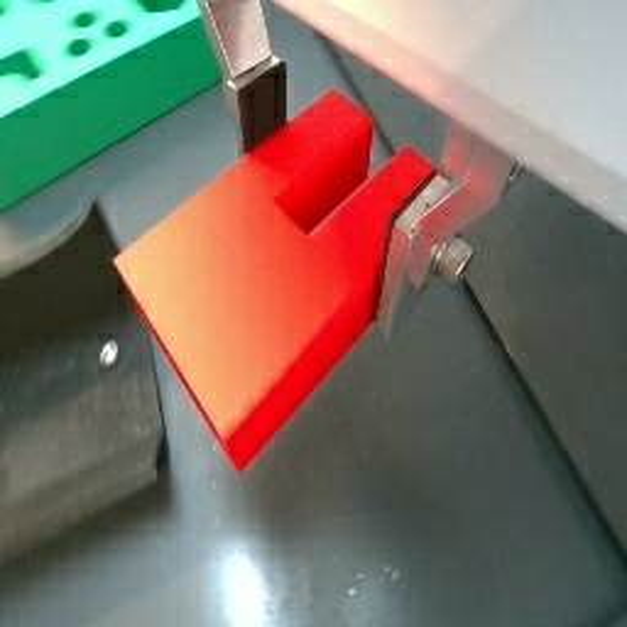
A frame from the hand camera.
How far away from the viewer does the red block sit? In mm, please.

124

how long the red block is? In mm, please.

107

